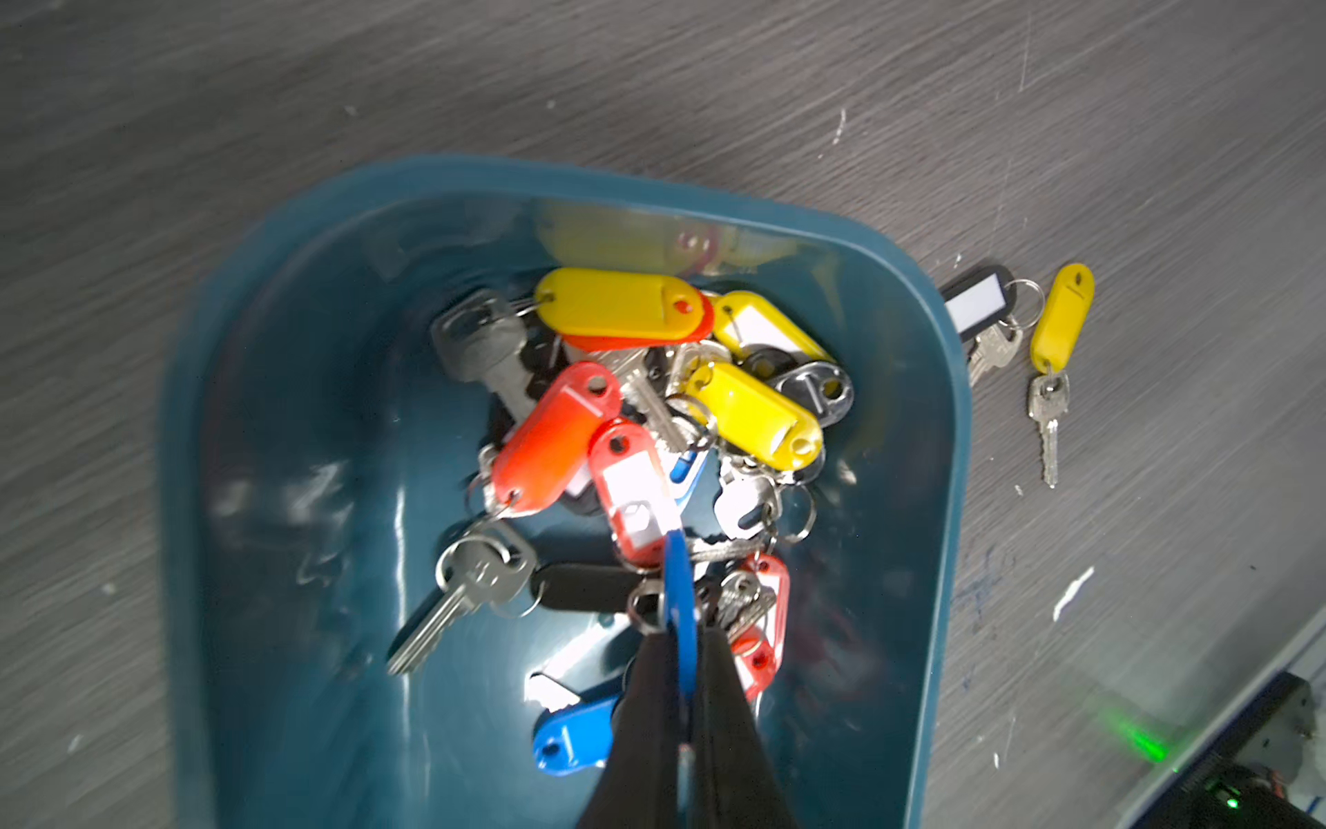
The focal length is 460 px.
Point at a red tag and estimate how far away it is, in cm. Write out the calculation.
Pixel: (541, 459)
Opposite edges: (506, 506), (606, 369)
Apparent span = √((606 - 506)² + (506 - 369)²) = 170 px
Real span ≈ 4.8 cm
Distance = focal length × real span / apparent span = 460 × 4.8 / 170 = 13.0 cm
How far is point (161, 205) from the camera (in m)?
0.117
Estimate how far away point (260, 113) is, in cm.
12.0
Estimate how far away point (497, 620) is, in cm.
15.2
